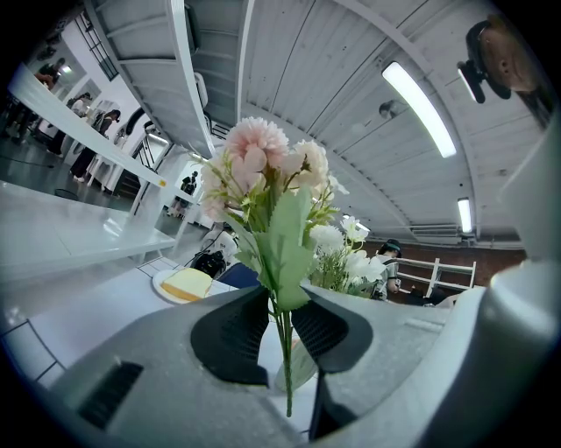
Less than 800 cm between the lens and the surface at (x=173, y=214)?

yes

I'd like the distance from the camera to the surface at (x=188, y=299).

26.5 cm

Which is farther out, the surface at (x=157, y=232) or the surface at (x=325, y=138)?

the surface at (x=325, y=138)

Not the pixel distance, the real one: how far is the surface at (x=339, y=164) from the surface at (x=198, y=276)?

269.3 cm

What's the z-distance of the surface at (x=182, y=143) from the camera?

99.2 cm

please estimate depth for the surface at (x=198, y=276)

36.2 cm

What distance is the surface at (x=339, y=164) from the camera at?

229.3 cm

